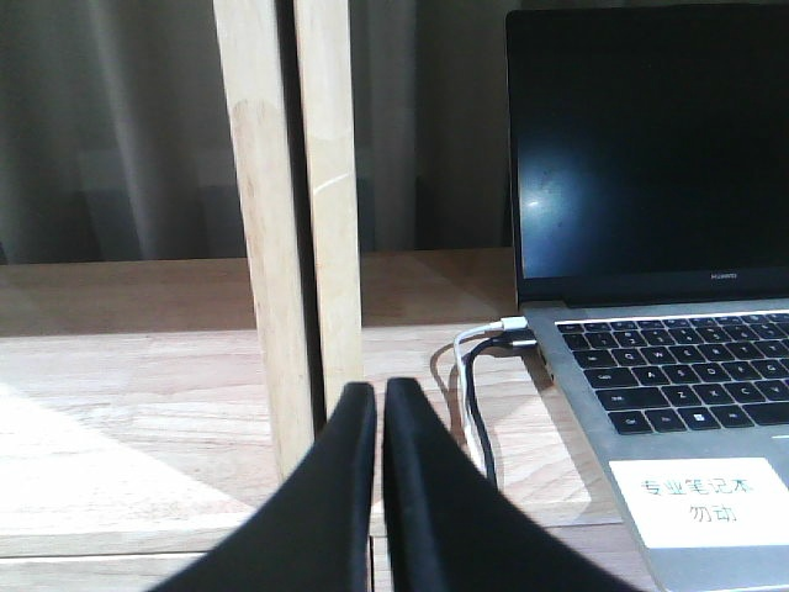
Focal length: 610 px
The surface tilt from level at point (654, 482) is 1°.
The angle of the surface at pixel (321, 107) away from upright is 1°.
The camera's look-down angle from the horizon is 29°.
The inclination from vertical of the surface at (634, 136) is 23°.
